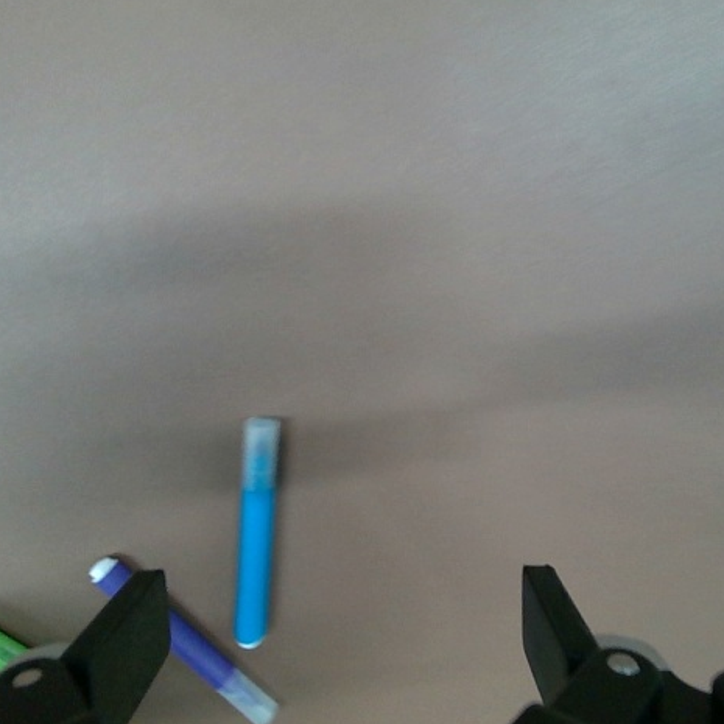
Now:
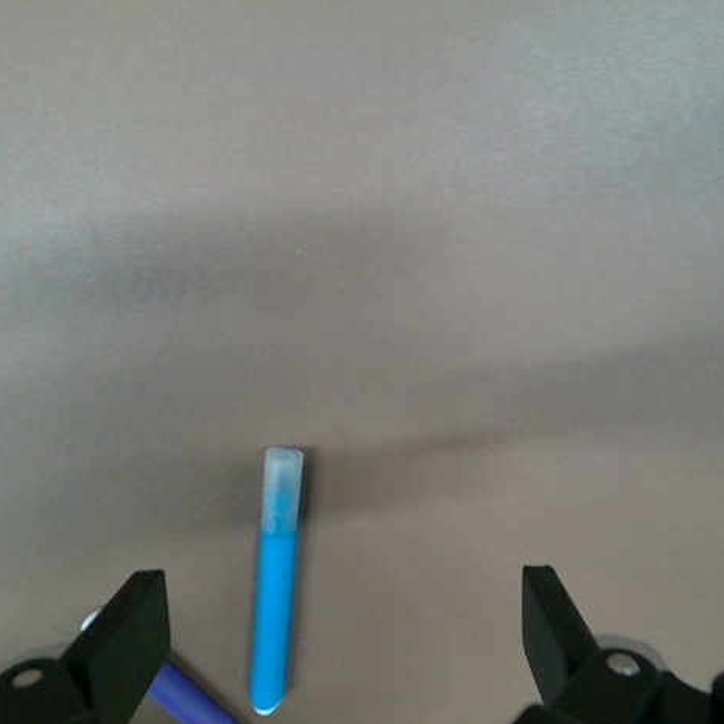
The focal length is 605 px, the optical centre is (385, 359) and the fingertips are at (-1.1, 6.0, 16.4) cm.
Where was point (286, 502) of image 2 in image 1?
[264, 465]
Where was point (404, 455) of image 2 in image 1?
[386, 422]
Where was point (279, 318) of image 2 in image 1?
[263, 304]
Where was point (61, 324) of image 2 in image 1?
[70, 312]
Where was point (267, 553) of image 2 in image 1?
[248, 509]
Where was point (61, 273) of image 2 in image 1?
[71, 267]
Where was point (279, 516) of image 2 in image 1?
[258, 476]
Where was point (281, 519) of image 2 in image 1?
[260, 479]
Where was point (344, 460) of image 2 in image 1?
[327, 426]
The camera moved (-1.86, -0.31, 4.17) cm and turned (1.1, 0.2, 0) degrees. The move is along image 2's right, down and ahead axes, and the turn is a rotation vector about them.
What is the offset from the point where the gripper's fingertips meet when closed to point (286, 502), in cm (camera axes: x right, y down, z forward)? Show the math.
Match in image 1: (264, 465)
Lens distortion: small
Corrected for the turn = (264, 465) rotated by (-1.1, -0.2, 0) degrees = (261, 477)
Parallax in x = 261 - 286 = -25 px
Pixels from centre = 261 - 385 = -124 px
Depth = (focal length · move right - pixels from centre · move ahead) / parallax = (605 · (-1.86) - (-124) · 4.17) / (-25) = (-1125.3 - (-517.08)) / (-25) = -608.22 / (-25) = 24.3 cm
Right of the camera = (x - centre x) · depth / focal length = (286 - 385) · 24.3 / 605 = -4.0 cm
Down from the camera = (y - centre y) · depth / focal length = (502 - 359) · 24.3 / 605 = 5.7 cm
From the fingertips = (right, down, depth) - fingertips = (-4.0, 5.7, 24.3) - (-1.1, 6.0, 16.4) = (-2.9, -0.3, 7.9) cm
Would closing now pinch that exact spot? no
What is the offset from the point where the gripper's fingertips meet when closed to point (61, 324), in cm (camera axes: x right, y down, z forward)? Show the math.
Match in image 1: (70, 312)
Lens distortion: small
Corrected for the turn = (70, 312) rotated by (-1.1, -0.2, 0) degrees = (68, 324)
Parallax in x = 68 - 61 = 7 px, too small to triangulate
Estimated depth ≈ 24.1 cm
Right of the camera = (x - centre x) · depth / focal length = (61 - 385) · 24.1 / 605 = -12.9 cm
Down from the camera = (y - centre y) · depth / focal length = (324 - 359) · 24.1 / 605 = -1.4 cm
From the fingertips = (right, down, depth) - fingertips = (-12.9, -1.4, 24.1) - (-1.1, 6.0, 16.4) = (-11.8, -7.4, 7.7) cm
Would closing now pinch that exact spot? no
